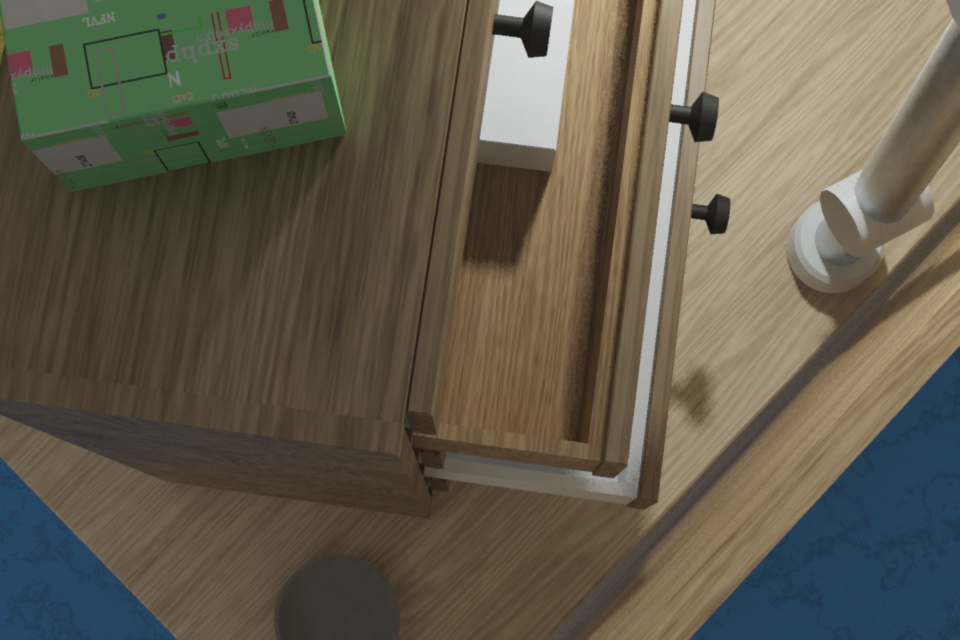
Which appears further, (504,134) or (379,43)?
(504,134)

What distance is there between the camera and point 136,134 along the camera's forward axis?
0.59 m

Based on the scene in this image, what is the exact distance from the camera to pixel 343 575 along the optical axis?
1.07 metres

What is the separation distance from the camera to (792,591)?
188.3 centimetres

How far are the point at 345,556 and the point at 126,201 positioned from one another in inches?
18.83

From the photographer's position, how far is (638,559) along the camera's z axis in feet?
3.80

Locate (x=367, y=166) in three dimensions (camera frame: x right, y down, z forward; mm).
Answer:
(-50, -68, 649)

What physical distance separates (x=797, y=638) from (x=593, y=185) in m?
1.19

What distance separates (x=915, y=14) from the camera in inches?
45.96

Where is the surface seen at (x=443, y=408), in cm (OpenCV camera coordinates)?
(-2.0, 4.9, 81.1)

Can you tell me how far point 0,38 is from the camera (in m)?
1.13

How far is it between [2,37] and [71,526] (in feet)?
1.24

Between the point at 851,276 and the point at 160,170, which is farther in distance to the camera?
the point at 851,276

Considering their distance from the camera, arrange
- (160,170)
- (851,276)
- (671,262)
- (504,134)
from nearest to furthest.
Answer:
(160,170) → (504,134) → (671,262) → (851,276)

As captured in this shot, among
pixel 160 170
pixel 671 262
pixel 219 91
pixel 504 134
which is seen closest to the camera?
pixel 219 91

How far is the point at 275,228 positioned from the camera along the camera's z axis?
644 millimetres

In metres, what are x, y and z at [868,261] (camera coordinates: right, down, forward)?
(0.288, -0.043, 1.093)

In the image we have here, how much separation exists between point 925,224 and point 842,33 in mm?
166

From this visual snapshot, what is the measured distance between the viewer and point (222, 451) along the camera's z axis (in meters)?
0.74

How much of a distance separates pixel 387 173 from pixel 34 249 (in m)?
0.16

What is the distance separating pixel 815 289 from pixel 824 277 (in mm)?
29

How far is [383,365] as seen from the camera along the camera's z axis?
0.63 meters
